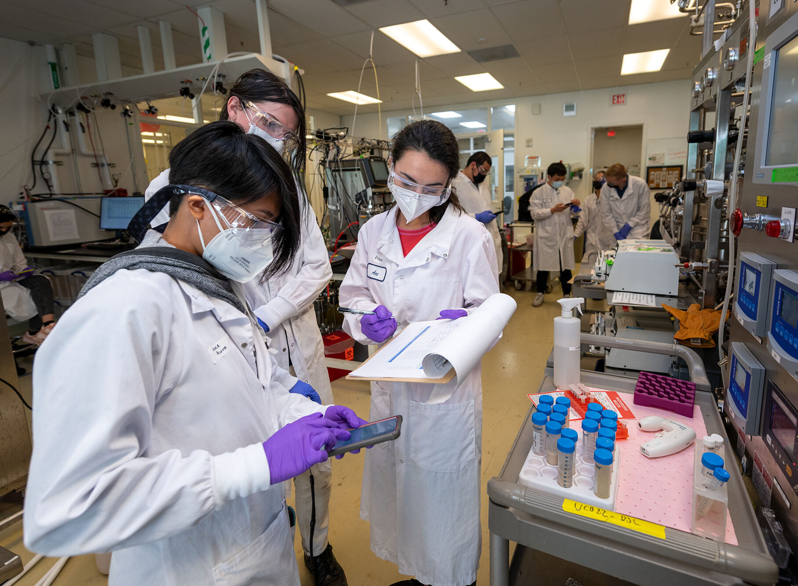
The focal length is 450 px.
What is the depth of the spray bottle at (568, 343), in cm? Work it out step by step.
Edge pixels: (569, 297), (565, 389)
Physical span ≈ 25.4 cm
Span in pixels = sqrt((569 - 565)^2 + (389 - 297)^2) = 92 px
Depth = focal length * physical span / span in pixels = 450 * 25.4 / 92 = 124.2 cm
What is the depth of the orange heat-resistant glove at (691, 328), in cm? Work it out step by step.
Edge pixels: (666, 310), (720, 310)
Physical span ≈ 22.0 cm
Span in pixels = 720 - 666 = 54 px
Depth = focal length * physical span / span in pixels = 450 * 22.0 / 54 = 183.3 cm
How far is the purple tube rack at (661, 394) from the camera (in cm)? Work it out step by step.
Edge pixels: (635, 386), (694, 400)
Physical span ≈ 15.1 cm
Span in pixels = sqrt((694 - 635)^2 + (400 - 386)^2) = 61 px
Depth = focal length * physical span / span in pixels = 450 * 15.1 / 61 = 111.4 cm
